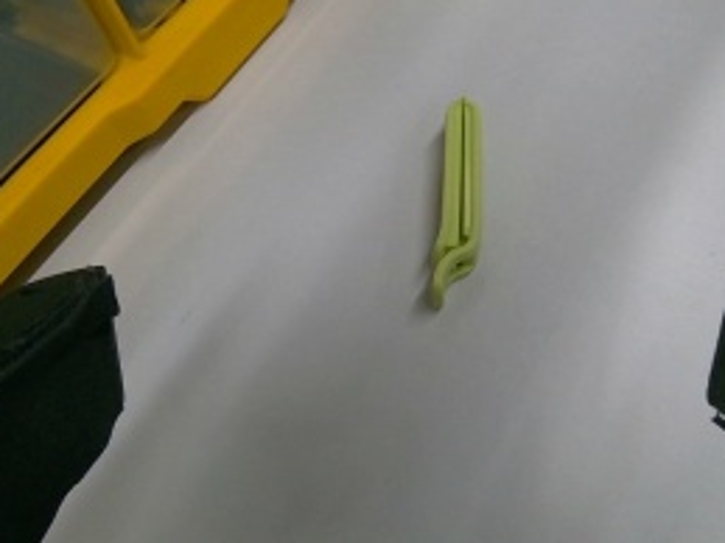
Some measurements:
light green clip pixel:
(x=457, y=202)
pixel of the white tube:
Not in the image.
